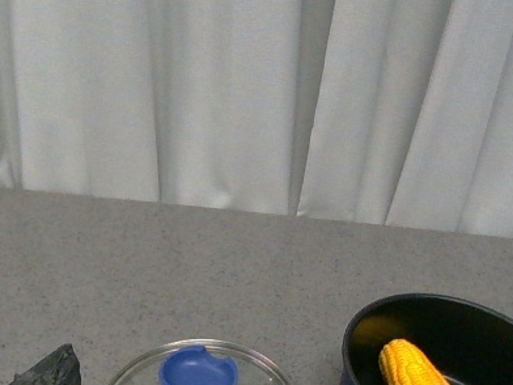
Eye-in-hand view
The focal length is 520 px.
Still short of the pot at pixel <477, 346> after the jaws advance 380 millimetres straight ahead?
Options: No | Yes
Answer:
No
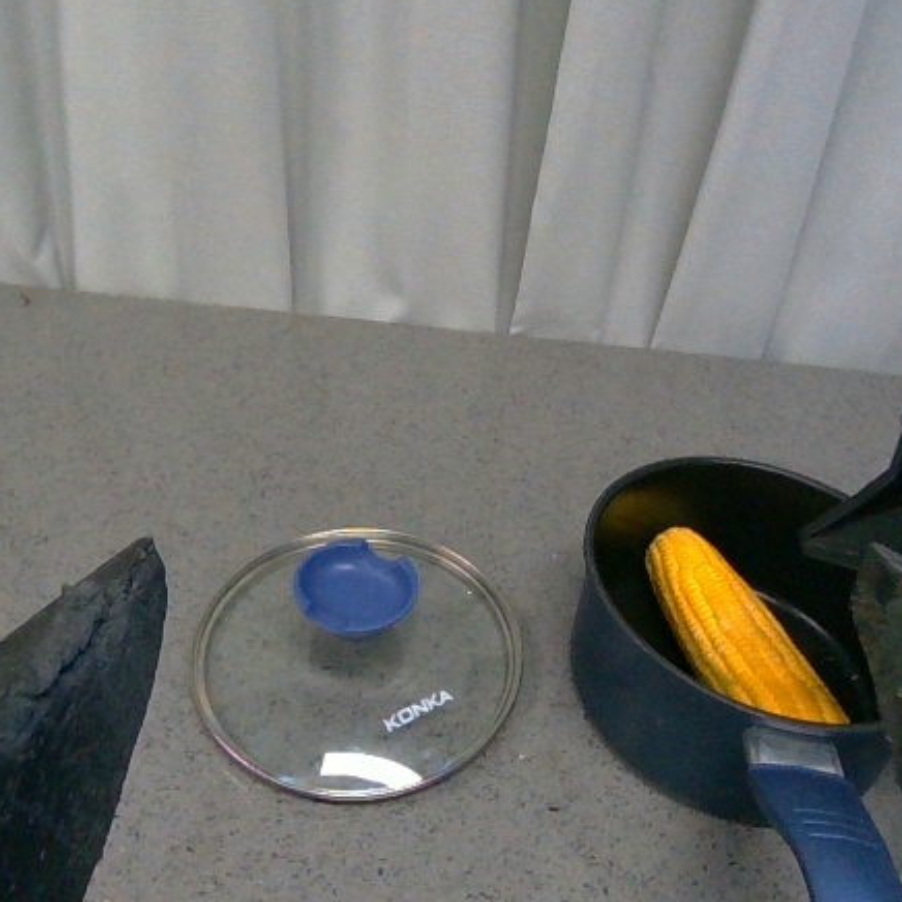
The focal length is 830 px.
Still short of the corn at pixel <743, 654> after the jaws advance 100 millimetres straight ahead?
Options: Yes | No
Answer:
Yes
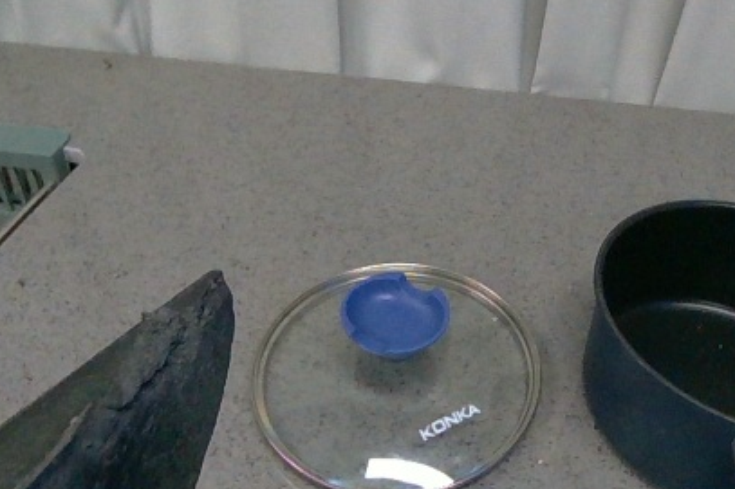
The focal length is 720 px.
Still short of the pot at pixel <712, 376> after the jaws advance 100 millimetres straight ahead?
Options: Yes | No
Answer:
Yes
